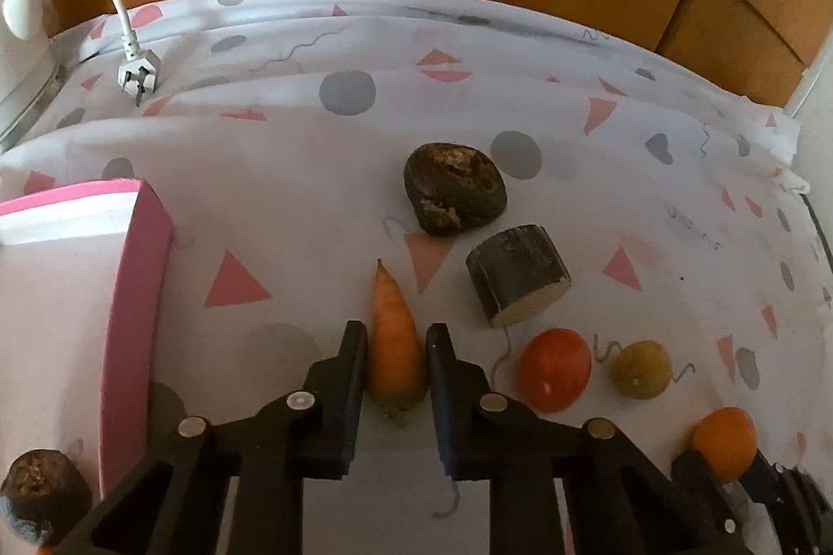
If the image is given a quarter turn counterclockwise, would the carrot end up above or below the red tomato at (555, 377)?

below

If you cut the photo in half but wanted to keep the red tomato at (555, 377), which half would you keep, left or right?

right

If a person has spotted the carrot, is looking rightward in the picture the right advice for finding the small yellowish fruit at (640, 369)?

yes

